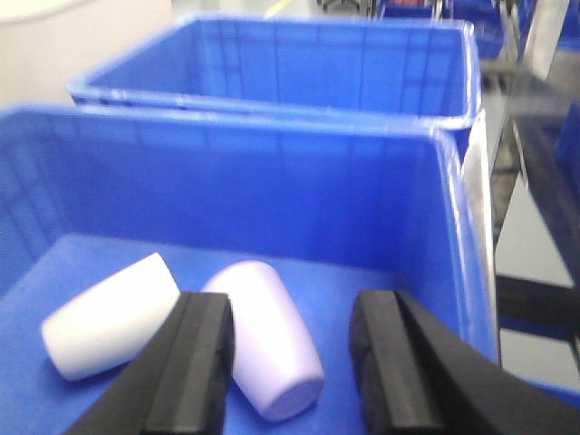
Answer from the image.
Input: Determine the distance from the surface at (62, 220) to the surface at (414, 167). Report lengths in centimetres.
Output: around 38.3 centimetres
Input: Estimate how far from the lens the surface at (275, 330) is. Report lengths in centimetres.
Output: around 32.8 centimetres
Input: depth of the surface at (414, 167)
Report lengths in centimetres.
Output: around 37.1 centimetres
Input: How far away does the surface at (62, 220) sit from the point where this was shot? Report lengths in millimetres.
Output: around 501 millimetres
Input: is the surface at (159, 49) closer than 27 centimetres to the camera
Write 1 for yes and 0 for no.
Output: 0
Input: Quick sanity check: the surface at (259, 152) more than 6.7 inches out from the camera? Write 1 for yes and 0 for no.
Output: 1
